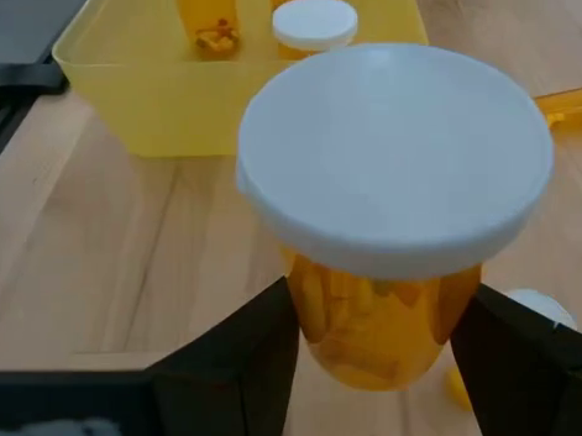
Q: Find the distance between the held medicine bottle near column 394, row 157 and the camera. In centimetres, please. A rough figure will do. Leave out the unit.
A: 5
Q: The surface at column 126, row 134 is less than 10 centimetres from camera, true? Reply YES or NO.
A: NO.
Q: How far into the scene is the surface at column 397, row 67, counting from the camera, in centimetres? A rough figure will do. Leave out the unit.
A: 7
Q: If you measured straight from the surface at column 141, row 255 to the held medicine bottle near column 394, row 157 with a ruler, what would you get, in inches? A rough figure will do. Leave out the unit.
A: 7
